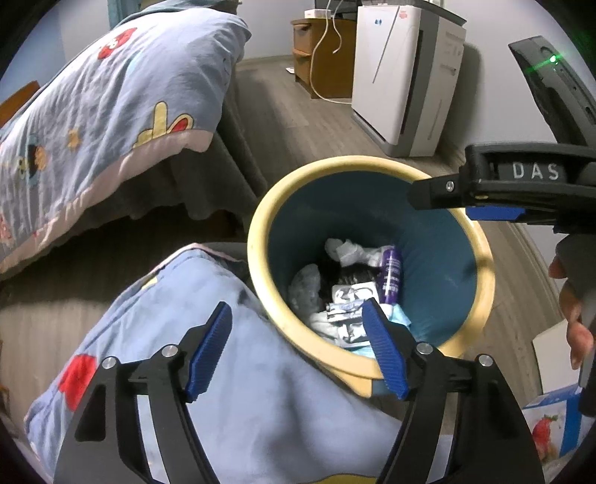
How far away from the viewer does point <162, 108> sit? Approximately 0.17 m.
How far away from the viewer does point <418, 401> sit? Approximately 0.05 m.
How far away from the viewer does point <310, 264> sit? Approximately 0.33 m.
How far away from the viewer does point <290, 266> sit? Approximately 0.31 m.
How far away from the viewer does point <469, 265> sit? Approximately 0.21 m.
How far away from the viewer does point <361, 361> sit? Approximately 0.14 m.
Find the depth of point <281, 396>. Approximately 0.15 m.
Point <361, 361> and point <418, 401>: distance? Approximately 0.10 m.
